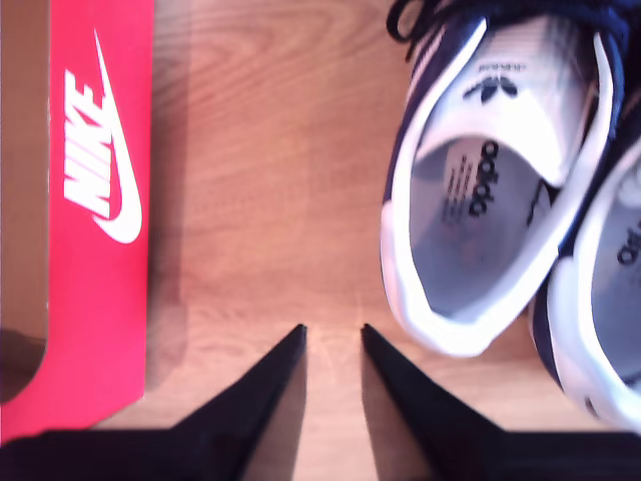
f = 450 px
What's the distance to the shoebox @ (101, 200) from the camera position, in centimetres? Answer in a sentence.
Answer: The shoebox @ (101, 200) sits 24.3 cm from the camera.
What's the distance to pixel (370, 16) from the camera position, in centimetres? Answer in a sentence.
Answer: Pixel (370, 16) sits 26.7 cm from the camera.
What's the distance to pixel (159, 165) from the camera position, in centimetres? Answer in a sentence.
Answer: Pixel (159, 165) sits 30.7 cm from the camera.
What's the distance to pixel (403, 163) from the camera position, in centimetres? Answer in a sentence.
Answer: Pixel (403, 163) sits 19.2 cm from the camera.
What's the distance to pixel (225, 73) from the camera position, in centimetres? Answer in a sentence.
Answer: Pixel (225, 73) sits 29.3 cm from the camera.
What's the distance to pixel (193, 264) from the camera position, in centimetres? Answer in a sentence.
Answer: Pixel (193, 264) sits 30.2 cm from the camera.
